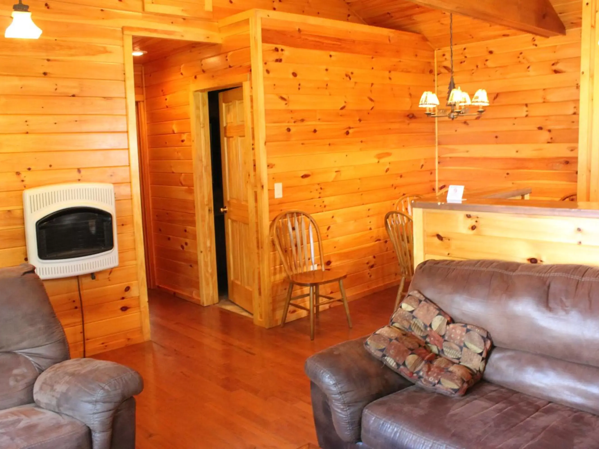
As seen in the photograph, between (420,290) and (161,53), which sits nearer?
(420,290)

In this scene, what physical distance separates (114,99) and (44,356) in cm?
205

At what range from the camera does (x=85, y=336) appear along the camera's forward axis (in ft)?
13.6

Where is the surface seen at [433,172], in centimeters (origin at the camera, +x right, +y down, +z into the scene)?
(138, -54, 624)

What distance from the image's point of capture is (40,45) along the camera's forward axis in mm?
3803

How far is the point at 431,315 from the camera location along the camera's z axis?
2753mm

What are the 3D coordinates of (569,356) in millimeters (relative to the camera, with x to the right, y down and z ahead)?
(1062, 521, 2398)

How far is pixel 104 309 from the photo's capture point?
13.9 ft

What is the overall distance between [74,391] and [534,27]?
4.08m

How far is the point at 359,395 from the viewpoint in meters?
2.47

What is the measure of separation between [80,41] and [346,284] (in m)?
2.96

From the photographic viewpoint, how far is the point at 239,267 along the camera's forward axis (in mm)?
5291

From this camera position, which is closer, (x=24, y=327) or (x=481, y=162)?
(x=24, y=327)

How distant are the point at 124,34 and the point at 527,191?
3.10 m

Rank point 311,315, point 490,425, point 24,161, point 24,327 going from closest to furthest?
point 490,425 < point 24,327 < point 24,161 < point 311,315

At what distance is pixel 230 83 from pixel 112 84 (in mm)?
980

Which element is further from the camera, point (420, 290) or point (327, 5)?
point (327, 5)

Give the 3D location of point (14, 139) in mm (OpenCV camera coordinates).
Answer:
(-1776, -529, 3732)

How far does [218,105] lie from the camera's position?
17.9ft

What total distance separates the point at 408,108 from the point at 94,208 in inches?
127

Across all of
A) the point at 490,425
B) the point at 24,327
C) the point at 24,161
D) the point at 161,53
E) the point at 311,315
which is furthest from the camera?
the point at 161,53

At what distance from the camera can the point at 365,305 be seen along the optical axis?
5330 millimetres

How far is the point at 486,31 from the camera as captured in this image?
5552 mm
